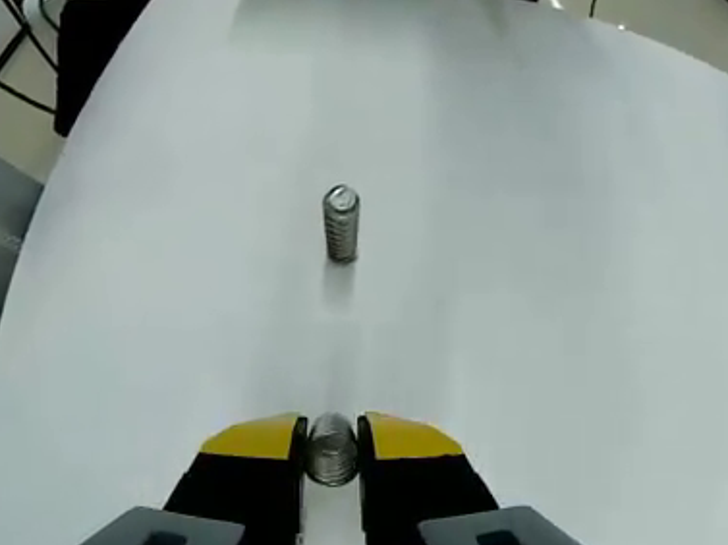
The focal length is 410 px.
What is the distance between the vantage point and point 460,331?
0.20 meters

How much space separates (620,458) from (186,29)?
1.475 feet

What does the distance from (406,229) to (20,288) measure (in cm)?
24.9

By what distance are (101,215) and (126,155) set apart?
47 millimetres

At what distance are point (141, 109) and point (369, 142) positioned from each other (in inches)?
6.73

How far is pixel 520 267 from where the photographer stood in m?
0.22

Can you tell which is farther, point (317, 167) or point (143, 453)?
point (317, 167)

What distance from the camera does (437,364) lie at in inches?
7.84

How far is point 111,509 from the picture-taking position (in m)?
0.16

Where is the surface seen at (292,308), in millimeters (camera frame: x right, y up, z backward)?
(-36, -18, -205)

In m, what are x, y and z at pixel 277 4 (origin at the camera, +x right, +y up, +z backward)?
(-0.072, 0.236, -0.299)

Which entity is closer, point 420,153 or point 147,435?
point 147,435

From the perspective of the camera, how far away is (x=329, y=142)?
0.800 feet

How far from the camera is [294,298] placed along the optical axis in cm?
20.7

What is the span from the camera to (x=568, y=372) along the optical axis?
0.20 metres

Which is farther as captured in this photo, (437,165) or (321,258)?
(437,165)

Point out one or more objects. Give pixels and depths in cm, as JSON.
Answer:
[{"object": "metal pin", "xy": [331, 449], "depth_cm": 10.9}]

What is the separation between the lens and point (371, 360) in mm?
198
